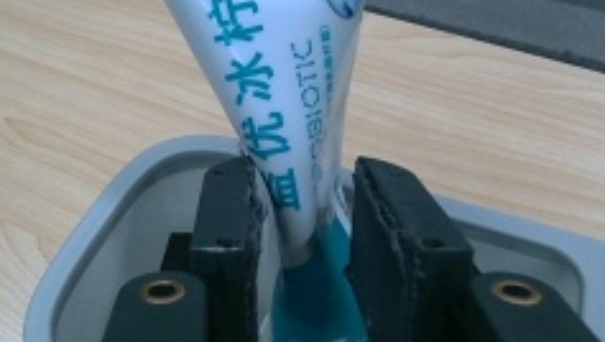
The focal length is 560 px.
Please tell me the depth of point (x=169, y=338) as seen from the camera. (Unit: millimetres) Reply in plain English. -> I'd say 60 mm.
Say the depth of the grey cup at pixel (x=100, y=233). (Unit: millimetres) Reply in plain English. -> Its depth is about 131 mm.
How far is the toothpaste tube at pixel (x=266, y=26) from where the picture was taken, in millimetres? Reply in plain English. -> 76 mm.
